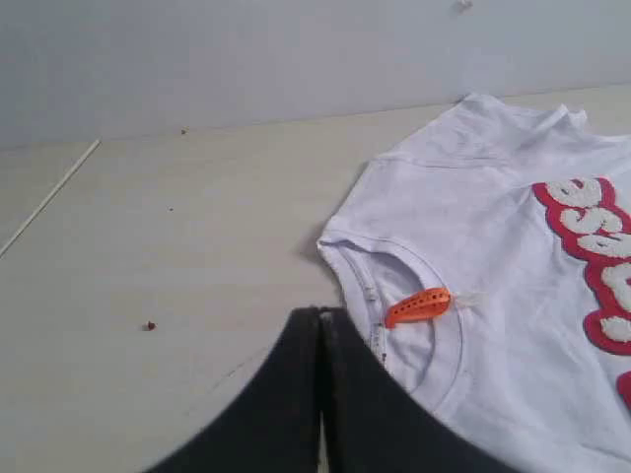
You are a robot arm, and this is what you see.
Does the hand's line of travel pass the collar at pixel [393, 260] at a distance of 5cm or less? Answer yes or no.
no
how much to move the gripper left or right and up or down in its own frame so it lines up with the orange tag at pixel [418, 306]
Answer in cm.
Shift 7.3cm to the right and 11.1cm down.
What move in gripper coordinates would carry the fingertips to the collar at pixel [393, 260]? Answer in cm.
It's 6.6cm to the right, 10.7cm down and 26.7cm forward.
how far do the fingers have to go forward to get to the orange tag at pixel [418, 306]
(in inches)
7.8in from the fingertips.
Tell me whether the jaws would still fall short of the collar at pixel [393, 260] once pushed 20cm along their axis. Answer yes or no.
yes
